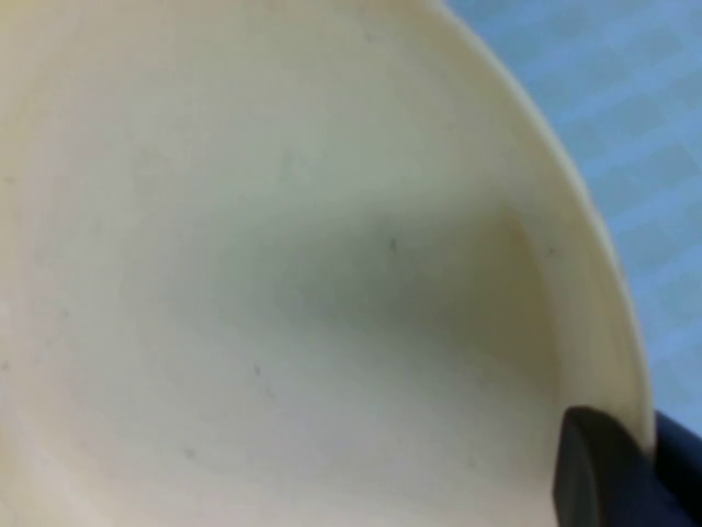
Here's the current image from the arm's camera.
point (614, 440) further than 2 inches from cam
yes
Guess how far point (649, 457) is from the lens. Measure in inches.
4.0 inches
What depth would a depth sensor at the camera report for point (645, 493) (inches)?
3.5 inches
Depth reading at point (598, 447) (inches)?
3.9 inches
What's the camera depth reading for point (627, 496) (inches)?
3.4 inches
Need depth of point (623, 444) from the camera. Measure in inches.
3.9 inches
